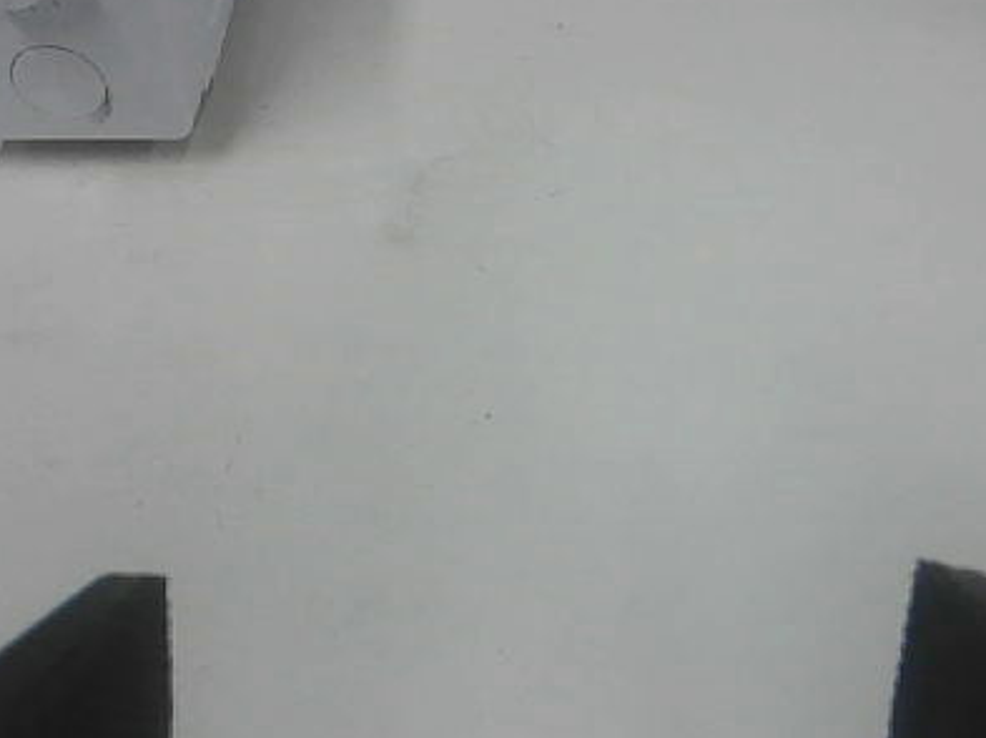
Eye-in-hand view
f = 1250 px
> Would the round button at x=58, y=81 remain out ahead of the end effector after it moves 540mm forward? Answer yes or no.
no
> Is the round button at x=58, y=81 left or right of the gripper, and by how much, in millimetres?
From here, 176mm to the left.
